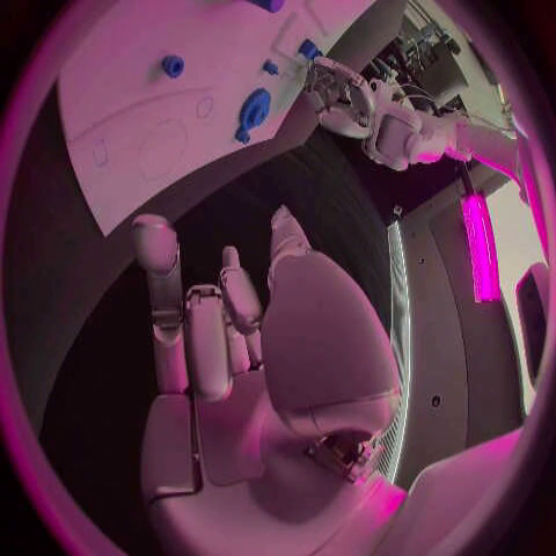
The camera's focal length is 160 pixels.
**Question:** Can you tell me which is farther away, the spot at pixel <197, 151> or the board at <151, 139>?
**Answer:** the spot at pixel <197, 151>

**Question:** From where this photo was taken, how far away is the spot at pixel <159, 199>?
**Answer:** 18.2 cm

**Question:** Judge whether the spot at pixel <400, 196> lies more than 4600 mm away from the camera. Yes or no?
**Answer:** no

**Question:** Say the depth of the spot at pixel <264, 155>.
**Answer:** 41.2 cm

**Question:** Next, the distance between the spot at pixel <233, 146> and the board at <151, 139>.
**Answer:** 17.1 cm

